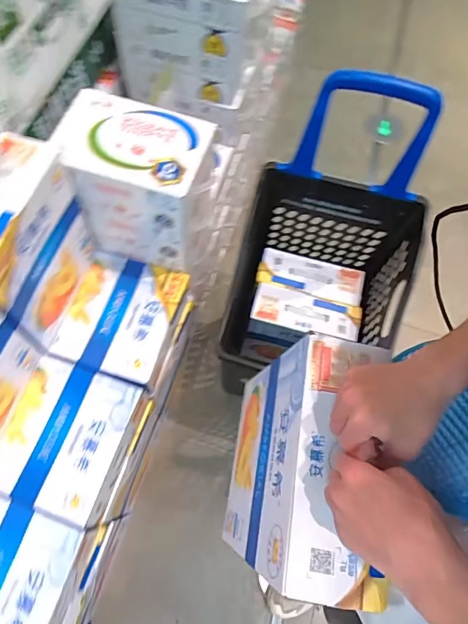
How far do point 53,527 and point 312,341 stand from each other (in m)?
0.600

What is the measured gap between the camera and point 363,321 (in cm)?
111.3

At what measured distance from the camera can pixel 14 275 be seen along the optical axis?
648mm

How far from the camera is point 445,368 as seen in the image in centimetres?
38.7

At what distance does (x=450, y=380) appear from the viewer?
1.241ft

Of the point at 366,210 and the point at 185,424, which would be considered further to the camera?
the point at 185,424

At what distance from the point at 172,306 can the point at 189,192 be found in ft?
0.945

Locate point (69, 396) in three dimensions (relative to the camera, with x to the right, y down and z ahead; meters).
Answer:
(-0.339, 0.174, 0.823)

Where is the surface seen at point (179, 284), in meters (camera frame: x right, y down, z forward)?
(-0.128, -0.063, 0.947)

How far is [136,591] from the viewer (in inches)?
44.54

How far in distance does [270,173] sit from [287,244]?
0.266m

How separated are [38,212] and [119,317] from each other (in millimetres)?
308

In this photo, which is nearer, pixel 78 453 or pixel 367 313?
pixel 78 453

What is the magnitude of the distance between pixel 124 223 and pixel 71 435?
0.437 meters

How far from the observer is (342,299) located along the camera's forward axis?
43.74 inches

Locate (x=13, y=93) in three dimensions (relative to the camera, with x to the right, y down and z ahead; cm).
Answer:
(-38.3, -37.7, 69.5)

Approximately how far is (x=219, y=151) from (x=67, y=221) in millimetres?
477

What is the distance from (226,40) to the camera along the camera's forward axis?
842mm

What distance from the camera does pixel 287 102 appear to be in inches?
69.67

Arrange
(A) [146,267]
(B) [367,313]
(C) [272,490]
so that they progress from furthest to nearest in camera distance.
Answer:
(B) [367,313]
(A) [146,267]
(C) [272,490]

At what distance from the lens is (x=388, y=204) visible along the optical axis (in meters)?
0.990

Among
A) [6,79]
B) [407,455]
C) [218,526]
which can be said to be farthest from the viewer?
[218,526]

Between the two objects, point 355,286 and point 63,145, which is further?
point 355,286
